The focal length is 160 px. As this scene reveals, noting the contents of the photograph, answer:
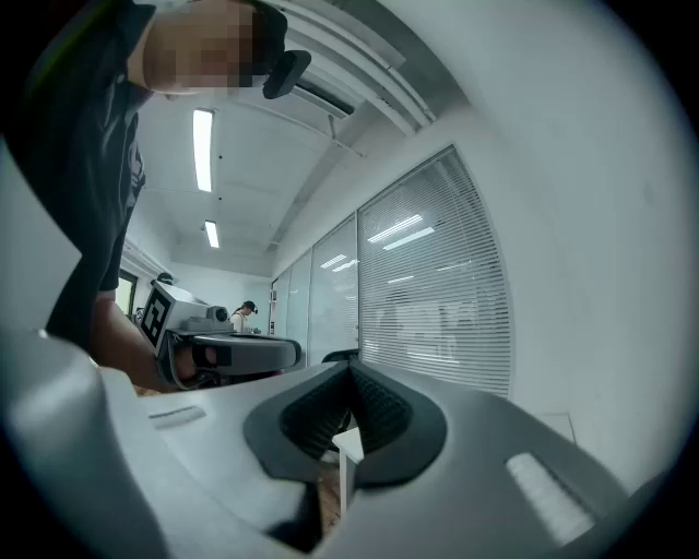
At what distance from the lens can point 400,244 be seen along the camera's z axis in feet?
4.259

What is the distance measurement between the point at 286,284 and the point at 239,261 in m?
2.468

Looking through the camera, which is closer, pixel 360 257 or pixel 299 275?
pixel 360 257

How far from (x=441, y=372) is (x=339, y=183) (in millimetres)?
2646

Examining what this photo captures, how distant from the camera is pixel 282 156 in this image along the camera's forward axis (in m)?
2.235

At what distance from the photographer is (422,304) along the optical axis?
1061 mm

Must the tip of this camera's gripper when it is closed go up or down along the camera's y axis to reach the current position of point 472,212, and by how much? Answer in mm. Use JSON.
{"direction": "up", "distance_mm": 469}

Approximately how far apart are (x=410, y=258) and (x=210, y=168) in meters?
3.178

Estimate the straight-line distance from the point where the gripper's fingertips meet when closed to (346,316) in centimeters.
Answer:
161.8

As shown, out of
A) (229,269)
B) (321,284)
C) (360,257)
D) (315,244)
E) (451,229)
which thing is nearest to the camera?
(451,229)

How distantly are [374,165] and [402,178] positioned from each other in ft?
1.964

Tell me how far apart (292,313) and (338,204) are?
2220mm

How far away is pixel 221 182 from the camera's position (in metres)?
2.486

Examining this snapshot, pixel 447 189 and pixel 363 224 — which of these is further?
pixel 363 224

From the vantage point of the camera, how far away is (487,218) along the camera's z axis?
2.497 ft

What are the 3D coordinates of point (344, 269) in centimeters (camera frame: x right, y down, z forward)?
(-5.6, -11.0, 188.0)

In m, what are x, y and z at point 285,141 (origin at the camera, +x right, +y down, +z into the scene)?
(-0.966, -2.082, 1.981)

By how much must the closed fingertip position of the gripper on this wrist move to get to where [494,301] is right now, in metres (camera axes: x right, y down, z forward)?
(0.779, 0.071, 0.605)

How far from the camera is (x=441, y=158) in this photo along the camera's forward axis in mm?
1043

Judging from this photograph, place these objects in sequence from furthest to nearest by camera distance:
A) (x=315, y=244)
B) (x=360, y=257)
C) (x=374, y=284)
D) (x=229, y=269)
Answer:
(x=229, y=269) > (x=315, y=244) > (x=360, y=257) > (x=374, y=284)

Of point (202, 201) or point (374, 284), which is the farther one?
point (202, 201)

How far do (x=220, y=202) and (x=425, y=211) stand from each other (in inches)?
162.75

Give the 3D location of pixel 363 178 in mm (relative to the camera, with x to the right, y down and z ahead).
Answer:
(168, -1238, 1851)

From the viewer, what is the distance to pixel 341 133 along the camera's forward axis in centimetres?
200.9

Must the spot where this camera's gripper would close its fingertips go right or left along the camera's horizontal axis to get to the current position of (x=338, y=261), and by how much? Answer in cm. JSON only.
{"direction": "left", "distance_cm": 13.5}

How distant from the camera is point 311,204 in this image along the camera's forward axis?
3.208 metres

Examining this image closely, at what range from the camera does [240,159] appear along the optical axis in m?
2.136
